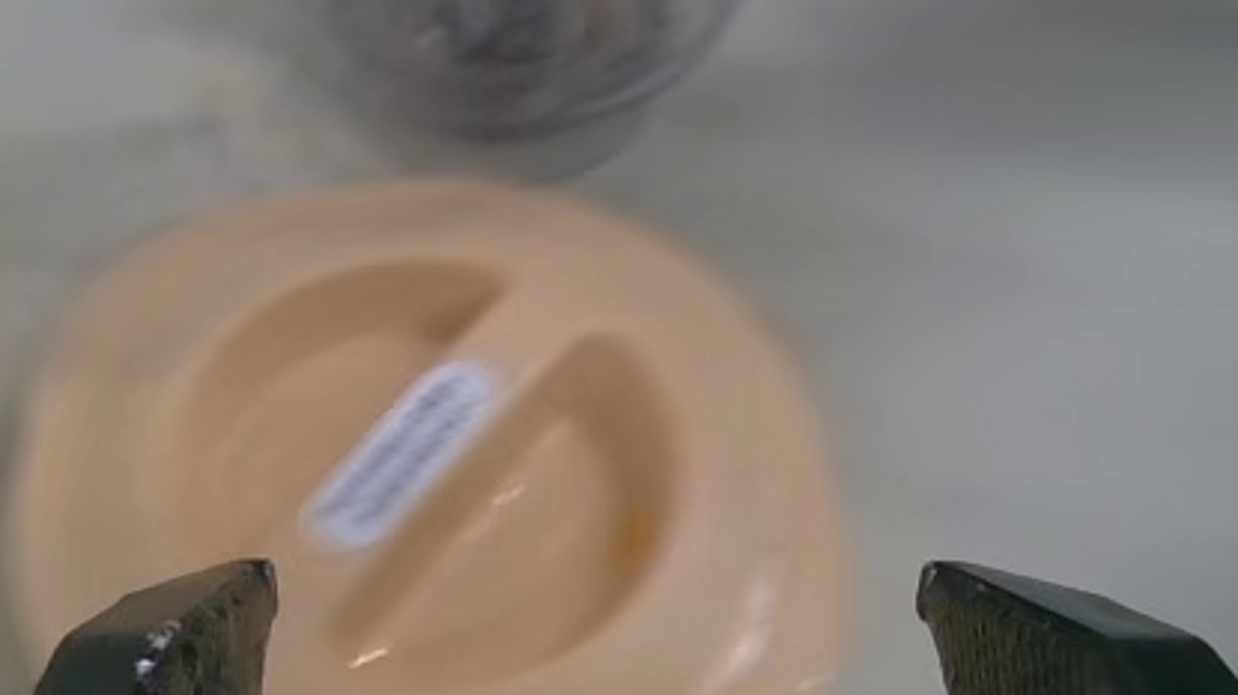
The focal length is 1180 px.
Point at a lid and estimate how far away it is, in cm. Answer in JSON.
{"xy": [520, 457], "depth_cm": 18.7}
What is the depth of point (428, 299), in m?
0.20
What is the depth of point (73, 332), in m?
0.20
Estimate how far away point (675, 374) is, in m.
0.20
